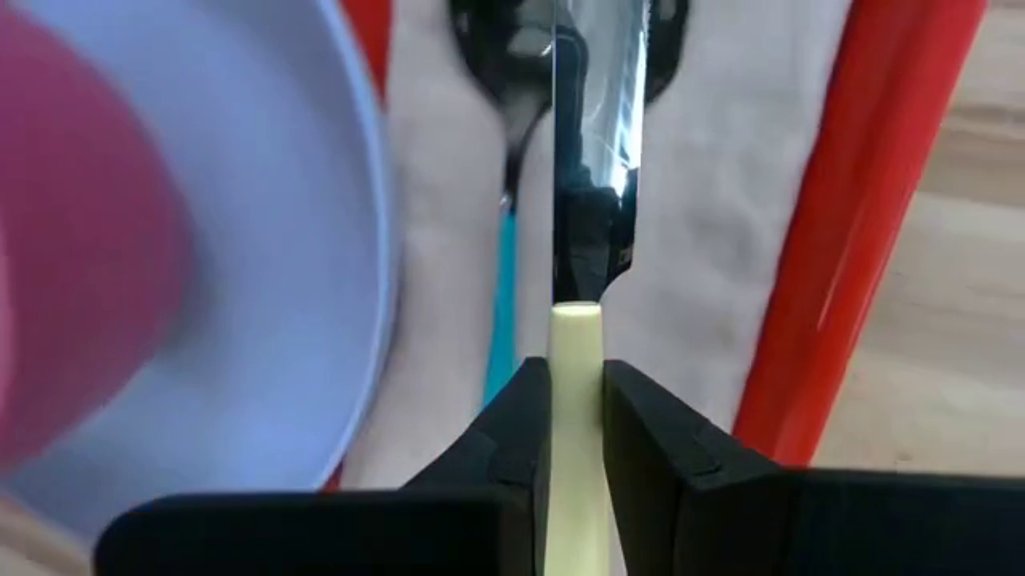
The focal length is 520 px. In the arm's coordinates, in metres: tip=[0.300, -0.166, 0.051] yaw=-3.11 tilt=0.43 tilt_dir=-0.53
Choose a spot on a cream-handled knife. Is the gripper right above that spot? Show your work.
Cream-handled knife: at (590, 175)
Spot straight below the gripper: (611, 333)
Gap right in the picture ≈ 0.004 m
Gap up in the picture ≈ 0.042 m
Picture right, in the arm's axes = (cos(yaw), sin(yaw)) = (cos(-3.11), sin(-3.11)) = (-1.000, -0.032)
Picture up, in the arm's axes = (-sin(yaw), cos(yaw)) = (0.032, -1.000)
Move = gap right × picture right + gap up × picture up = 0.004 × (-1.000, -0.032) + 0.042 × (0.032, -1.000) = (-0.003, -0.042) m
Goal = tip + move = (0.300, -0.166) + (-0.003, -0.042) = (0.297, -0.208) m
Distance to move = √((-0.003)² + (-0.042)²) = 0.042 m
Lined up (within 0.02 m)? 0.042 ≥ 0.02, so no
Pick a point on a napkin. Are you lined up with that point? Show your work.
Napkin: at (715, 240)
Spot straight below the gripper: (611, 333)
Gap right in the picture ≈ 0.028 m
Gap up in the picture ≈ 0.027 m
Picture right, in the arm's axes = (cos(yaw), sin(yaw)) = (cos(-3.11), sin(-3.11)) = (-1.000, -0.032)
Picture up, in the arm's axes = (-sin(yaw), cos(yaw)) = (0.032, -1.000)
Move = gap right × picture right + gap up × picture up = 0.028 × (-1.000, -0.032) + 0.027 × (0.032, -1.000) = (-0.027, -0.028) m
Goal = tip + move = (0.300, -0.166) + (-0.027, -0.028) = (0.273, -0.194) m
Distance to move = √((-0.027)² + (-0.028)²) = 0.039 m
Lined up (within 0.02 m)? 0.039 ≥ 0.02, so no
